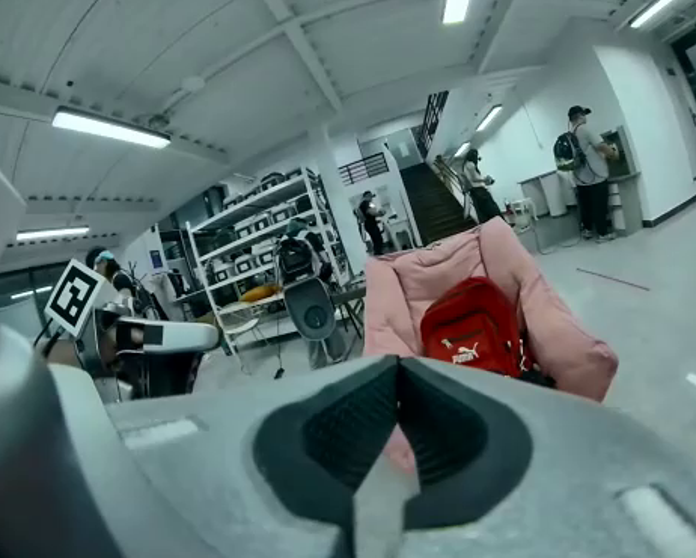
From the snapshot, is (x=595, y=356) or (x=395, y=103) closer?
(x=595, y=356)

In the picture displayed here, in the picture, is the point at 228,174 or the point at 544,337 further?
the point at 228,174

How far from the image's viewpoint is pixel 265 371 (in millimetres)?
2429

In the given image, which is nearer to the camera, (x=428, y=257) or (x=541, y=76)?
(x=428, y=257)

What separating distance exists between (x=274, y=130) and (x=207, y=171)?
4.526 feet

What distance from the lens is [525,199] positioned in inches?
121.63

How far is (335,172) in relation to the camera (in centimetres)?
292.0

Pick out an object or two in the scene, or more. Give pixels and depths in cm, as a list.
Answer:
- backpack [475, 320]: 65.8 cm

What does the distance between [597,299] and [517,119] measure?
13.157ft

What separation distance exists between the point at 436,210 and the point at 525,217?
2153 mm

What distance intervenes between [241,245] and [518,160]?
17.513 ft

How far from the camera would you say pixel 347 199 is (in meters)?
3.02

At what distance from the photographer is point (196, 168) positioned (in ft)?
10.21

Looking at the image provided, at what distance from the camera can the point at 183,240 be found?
6382 mm

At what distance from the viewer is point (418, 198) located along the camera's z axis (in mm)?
5193

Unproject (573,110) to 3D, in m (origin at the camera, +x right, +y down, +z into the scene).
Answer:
(2.444, -1.833, 1.336)

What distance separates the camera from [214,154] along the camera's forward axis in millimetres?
2977

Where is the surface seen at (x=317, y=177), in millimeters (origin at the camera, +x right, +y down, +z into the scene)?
(-456, -1367, 2948)
